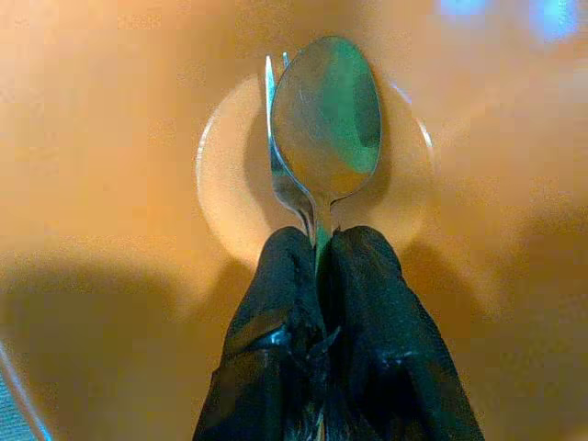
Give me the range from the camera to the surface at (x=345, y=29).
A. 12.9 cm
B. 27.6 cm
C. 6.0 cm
A
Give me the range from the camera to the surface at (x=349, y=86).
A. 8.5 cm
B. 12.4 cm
B
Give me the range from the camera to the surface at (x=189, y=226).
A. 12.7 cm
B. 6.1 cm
A
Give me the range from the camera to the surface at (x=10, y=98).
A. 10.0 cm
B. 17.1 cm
A
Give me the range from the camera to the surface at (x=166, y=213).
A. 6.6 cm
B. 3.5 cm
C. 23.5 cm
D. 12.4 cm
D
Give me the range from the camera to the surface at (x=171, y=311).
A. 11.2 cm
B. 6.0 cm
A
